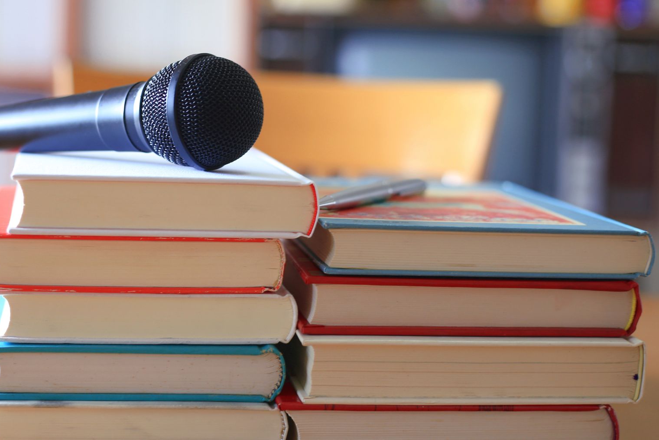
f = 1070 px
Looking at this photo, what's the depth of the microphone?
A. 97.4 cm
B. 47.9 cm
B. 47.9 cm
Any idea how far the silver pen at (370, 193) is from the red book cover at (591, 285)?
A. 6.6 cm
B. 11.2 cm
B. 11.2 cm
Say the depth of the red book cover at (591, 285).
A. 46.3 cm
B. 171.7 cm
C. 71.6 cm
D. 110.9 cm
A. 46.3 cm
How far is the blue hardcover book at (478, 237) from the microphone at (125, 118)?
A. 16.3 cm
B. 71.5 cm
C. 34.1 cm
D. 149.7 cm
A. 16.3 cm
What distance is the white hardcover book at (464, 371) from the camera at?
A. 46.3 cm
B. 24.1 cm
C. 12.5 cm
A. 46.3 cm
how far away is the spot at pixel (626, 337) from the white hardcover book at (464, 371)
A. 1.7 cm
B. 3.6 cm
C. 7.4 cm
C. 7.4 cm
